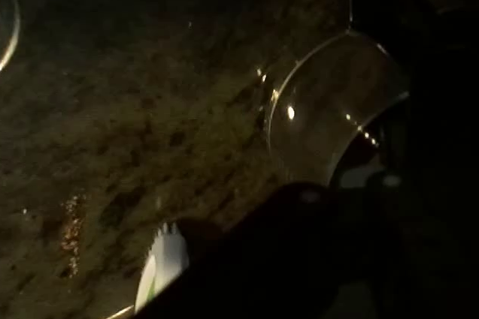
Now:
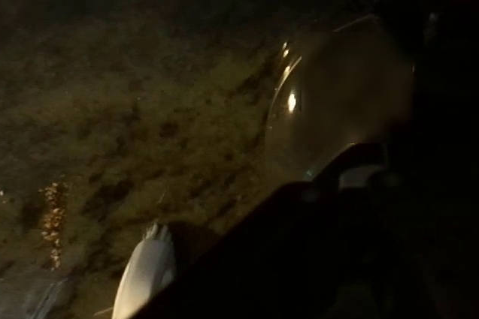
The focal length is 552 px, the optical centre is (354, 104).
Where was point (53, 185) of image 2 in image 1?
[73, 198]
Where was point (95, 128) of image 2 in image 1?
[112, 144]
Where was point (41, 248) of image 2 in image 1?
[60, 258]
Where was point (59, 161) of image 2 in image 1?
[78, 177]
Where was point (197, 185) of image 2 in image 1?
[200, 185]
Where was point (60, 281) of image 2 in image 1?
[77, 286]
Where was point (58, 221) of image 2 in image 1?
[77, 231]
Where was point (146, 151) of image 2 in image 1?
[156, 159]
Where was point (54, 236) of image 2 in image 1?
[73, 245]
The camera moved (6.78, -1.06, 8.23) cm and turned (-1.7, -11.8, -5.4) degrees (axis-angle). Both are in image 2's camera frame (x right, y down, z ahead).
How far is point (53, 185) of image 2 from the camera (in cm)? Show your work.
In image 1: (73, 198)
Lens distortion: small
Without the rotation = (73, 198) rotated by (1.7, 11.8, 5.4) degrees = (199, 155)
Shift in x = 199 - 53 = 146 px
Pixels from centre = 199 - 354 = -155 px
Depth = (focal length * move right - pixels from centre * move ahead) / shift = (552 * 6.78 - (-155) * 8.23) / 146 = (3742.56 - (-1275.65)) / 146 = 5018.21 / 146 = 34.4 cm
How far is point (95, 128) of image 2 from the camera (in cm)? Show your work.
In image 1: (112, 144)
Lens distortion: small
Without the rotation = (112, 144) rotated by (1.7, 11.8, 5.4) degrees = (236, 109)
Shift in x = 236 - 95 = 141 px
Pixels from centre = 236 - 354 = -118 px
Depth = (focal length * move right - pixels from centre * move ahead) / shift = (552 * 6.78 - (-118) * 8.23) / 141 = (3742.56 - (-971.14)) / 141 = 4713.7 / 141 = 33.4 cm
